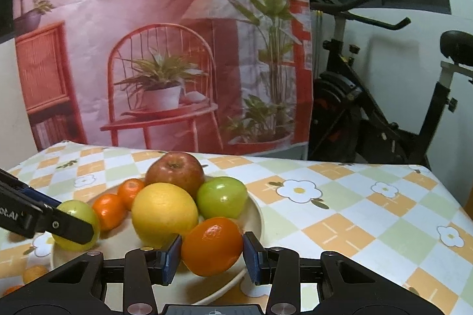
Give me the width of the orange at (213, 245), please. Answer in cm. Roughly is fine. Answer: 4 cm
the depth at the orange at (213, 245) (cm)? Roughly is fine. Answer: 13 cm
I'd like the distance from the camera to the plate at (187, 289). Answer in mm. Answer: 168 mm
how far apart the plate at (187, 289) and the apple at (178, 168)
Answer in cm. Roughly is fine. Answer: 11 cm
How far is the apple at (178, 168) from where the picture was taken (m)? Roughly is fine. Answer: 0.23 m
